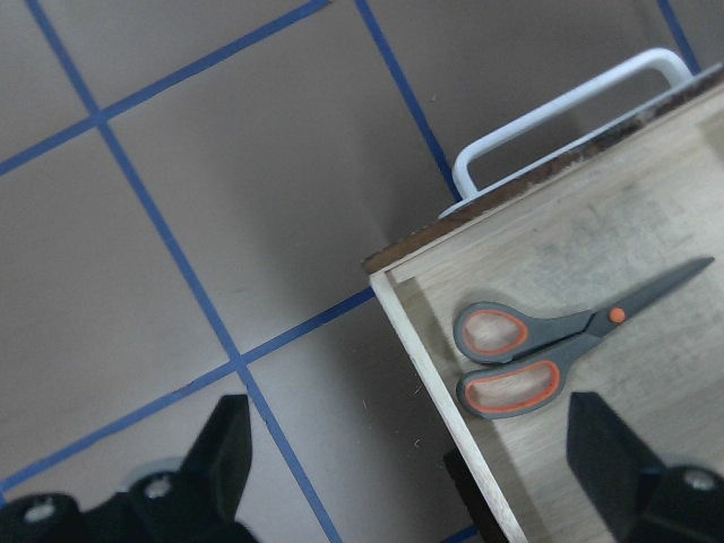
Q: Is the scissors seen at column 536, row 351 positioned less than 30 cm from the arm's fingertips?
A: Yes
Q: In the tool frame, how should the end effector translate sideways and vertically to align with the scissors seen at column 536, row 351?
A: Right 8.5 cm and down 4.3 cm
